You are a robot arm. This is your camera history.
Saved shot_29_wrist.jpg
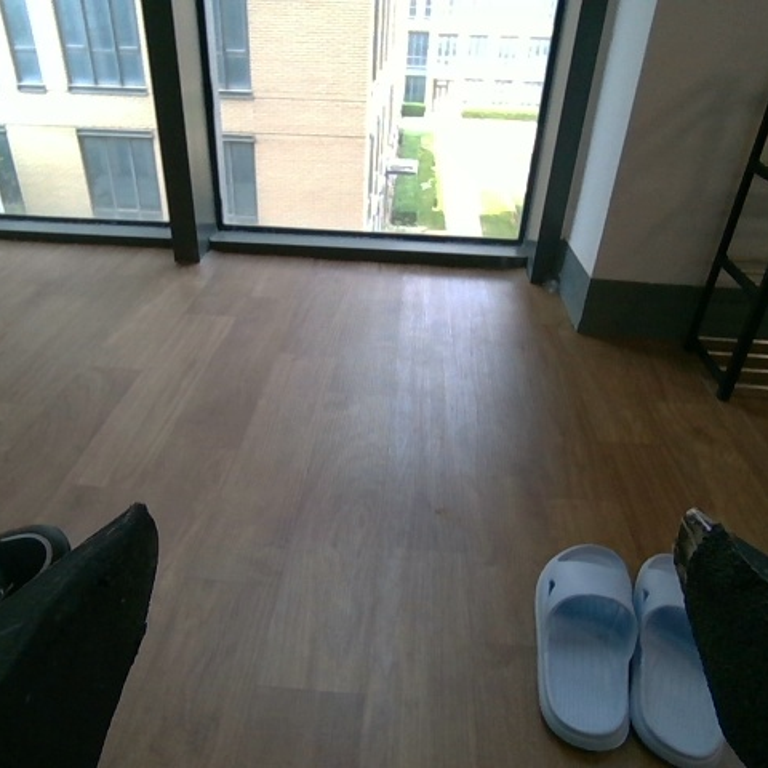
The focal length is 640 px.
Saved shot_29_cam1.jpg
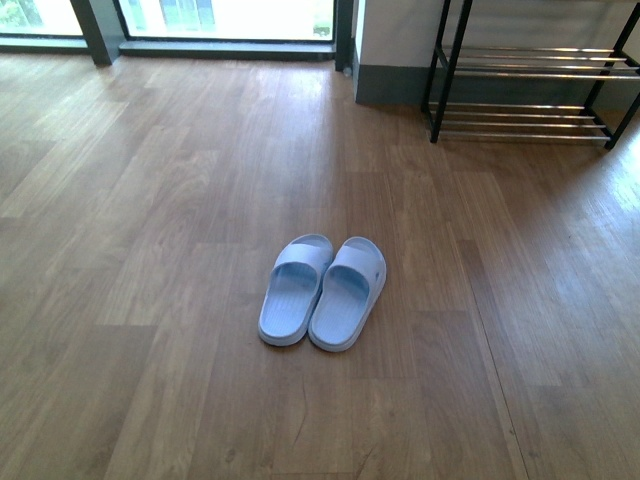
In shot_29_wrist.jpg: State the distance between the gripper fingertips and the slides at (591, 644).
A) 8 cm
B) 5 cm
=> B
